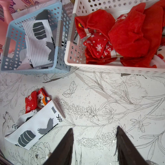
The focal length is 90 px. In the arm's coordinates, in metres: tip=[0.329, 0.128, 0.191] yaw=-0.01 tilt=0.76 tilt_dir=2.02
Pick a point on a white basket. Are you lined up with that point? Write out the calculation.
White basket: at (136, 70)
Going straight down, the gripper lands at: (119, 113)
Error right in the image ≈ 0.048 m
Error up in the image ≈ 0.088 m
Image right, in the arm's axes = (cos(yaw), sin(yaw)) = (cos(-0.01), sin(-0.01)) = (1.000, -0.010)
Image up, in the arm's axes = (-sin(yaw), cos(yaw)) = (0.010, 1.000)
Move = error right × image right + error up × image up = 0.048 × (1.000, -0.010) + 0.088 × (0.010, 1.000) = (0.049, 0.088) m
Goal = tip + move = (0.329, 0.128) + (0.049, 0.088) = (0.378, 0.216) m
Length of the move = √(0.049² + 0.088²) = 0.101 m
Lined up (within 0.02 m)? 0.101 ≥ 0.02, so no
